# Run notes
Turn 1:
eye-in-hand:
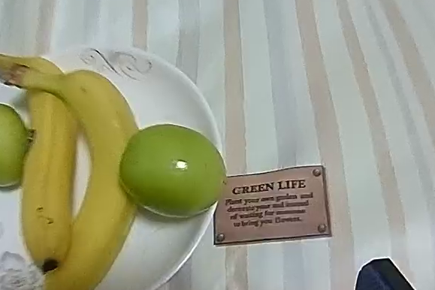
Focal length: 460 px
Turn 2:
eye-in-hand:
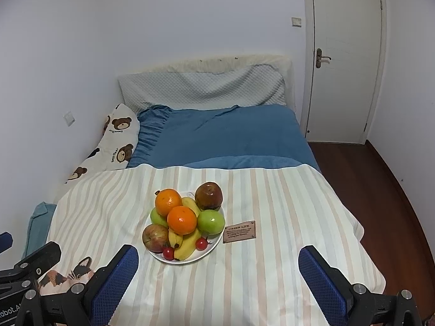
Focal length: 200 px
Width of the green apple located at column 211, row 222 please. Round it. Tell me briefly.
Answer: The green apple located at column 211, row 222 is approximately 6 centimetres in width.
